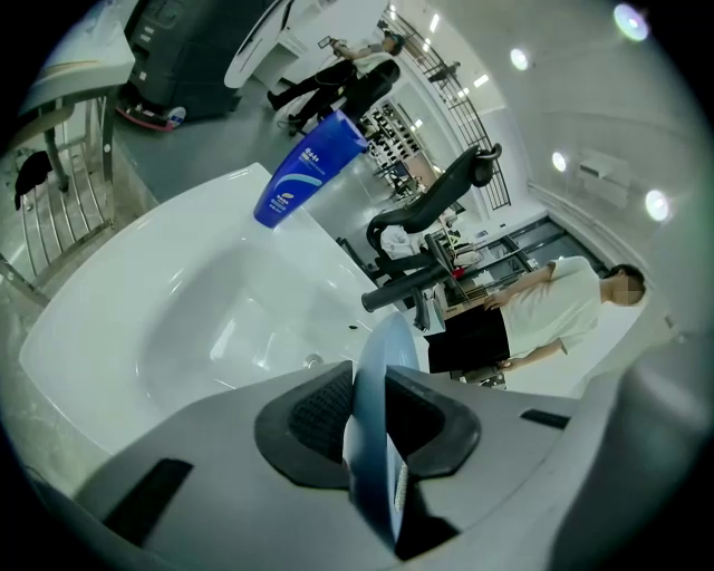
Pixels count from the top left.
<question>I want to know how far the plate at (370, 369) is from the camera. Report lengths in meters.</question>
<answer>About 0.100 m.</answer>
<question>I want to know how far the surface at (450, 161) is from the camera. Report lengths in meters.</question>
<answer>About 4.059 m.</answer>
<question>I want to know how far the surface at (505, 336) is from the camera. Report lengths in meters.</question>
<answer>About 0.758 m.</answer>
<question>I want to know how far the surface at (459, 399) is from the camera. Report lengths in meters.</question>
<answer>About 0.063 m.</answer>
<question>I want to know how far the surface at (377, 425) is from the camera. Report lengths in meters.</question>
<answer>About 0.085 m.</answer>
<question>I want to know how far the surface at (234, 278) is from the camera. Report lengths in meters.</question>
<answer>About 0.181 m.</answer>
